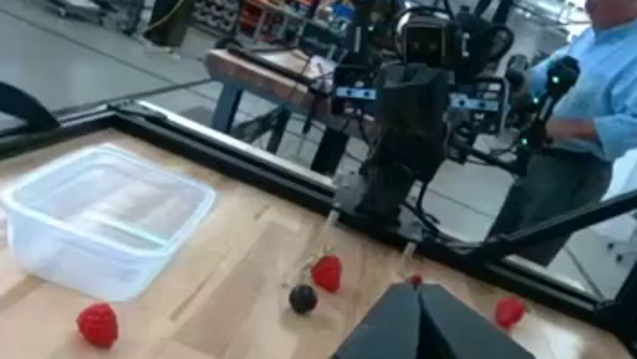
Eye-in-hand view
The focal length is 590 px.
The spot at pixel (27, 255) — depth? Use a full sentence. The distance from the camera to the spot at pixel (27, 255) comes out to 42.3cm.
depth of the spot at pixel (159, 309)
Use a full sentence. The scene depth at the spot at pixel (159, 309) is 43.9cm.
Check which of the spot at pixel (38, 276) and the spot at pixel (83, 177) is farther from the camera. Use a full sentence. Of the spot at pixel (38, 276) and the spot at pixel (83, 177), the one farther from the camera is the spot at pixel (83, 177).
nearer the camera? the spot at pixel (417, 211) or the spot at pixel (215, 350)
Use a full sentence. Between the spot at pixel (215, 350) and the spot at pixel (417, 211), the nearer to the camera turns out to be the spot at pixel (215, 350).
